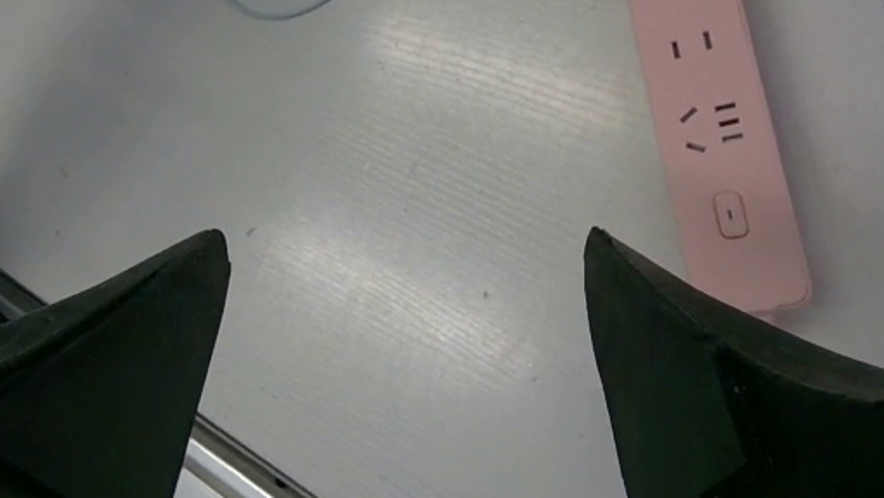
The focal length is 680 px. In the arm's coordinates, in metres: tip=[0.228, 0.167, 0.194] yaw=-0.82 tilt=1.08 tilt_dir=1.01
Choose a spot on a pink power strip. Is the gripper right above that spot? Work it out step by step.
Pink power strip: at (727, 179)
Going straight down, the gripper lands at: (589, 255)
Offset right in the image ~ 0.061 m
Offset up in the image ~ 0.030 m
Image right, in the arm's axes = (cos(yaw), sin(yaw)) = (cos(-0.82), sin(-0.82)) = (0.682, -0.731)
Image up, in the arm's axes = (-sin(yaw), cos(yaw)) = (0.731, 0.682)
Move = offset right * image right + offset up * image up = 0.061 * (0.682, -0.731) + 0.030 * (0.731, 0.682) = (0.064, -0.024) m
Goal = tip + move = (0.228, 0.167) + (0.064, -0.024) = (0.292, 0.143) m
Distance to move = sqrt(0.064**2 + (-0.024)**2) = 0.068 m
Lined up (within 0.02 m)? 0.068 >= 0.02, so no
